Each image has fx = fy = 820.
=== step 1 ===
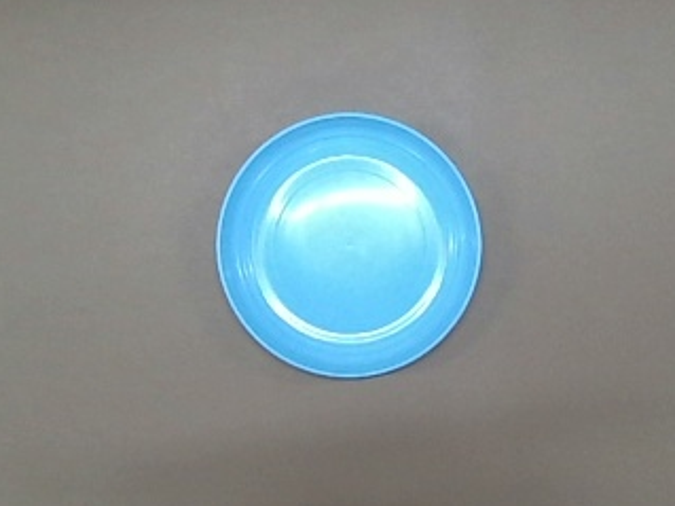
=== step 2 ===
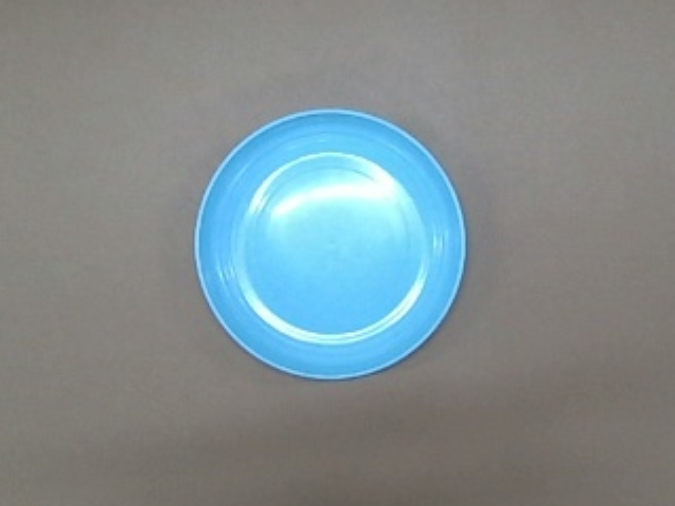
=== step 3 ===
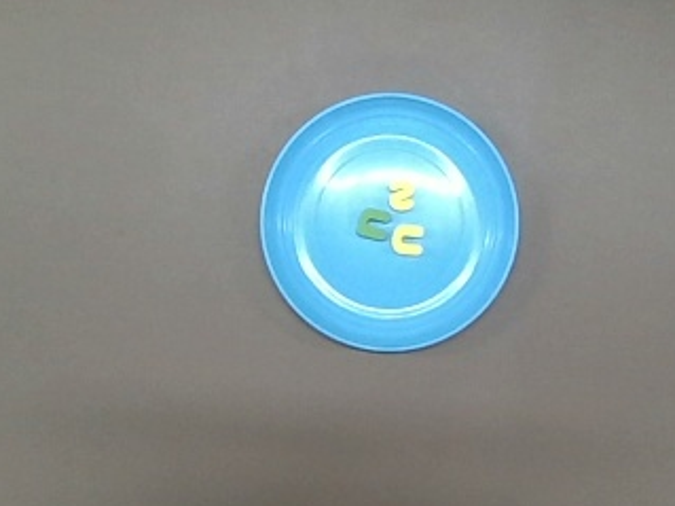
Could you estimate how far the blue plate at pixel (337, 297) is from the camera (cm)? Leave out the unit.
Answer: 64.2
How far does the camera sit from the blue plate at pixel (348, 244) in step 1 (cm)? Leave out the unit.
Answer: 62.5
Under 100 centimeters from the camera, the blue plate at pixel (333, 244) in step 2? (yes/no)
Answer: yes
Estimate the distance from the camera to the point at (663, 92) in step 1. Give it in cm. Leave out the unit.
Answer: 62.7
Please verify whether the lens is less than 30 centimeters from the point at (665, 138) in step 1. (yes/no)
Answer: no
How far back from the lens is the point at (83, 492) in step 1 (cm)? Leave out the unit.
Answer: 63.9
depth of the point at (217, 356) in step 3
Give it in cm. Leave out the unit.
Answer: 65.6
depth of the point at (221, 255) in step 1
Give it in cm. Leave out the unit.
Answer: 61.5
